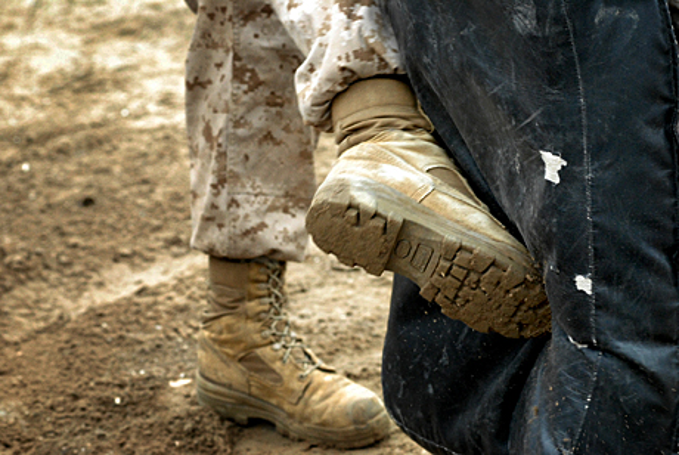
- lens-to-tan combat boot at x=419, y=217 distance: 1.3 m.
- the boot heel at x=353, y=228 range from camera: 1.3 m.
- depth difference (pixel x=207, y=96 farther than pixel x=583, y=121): 0.6 m.
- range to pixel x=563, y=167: 1.2 m.
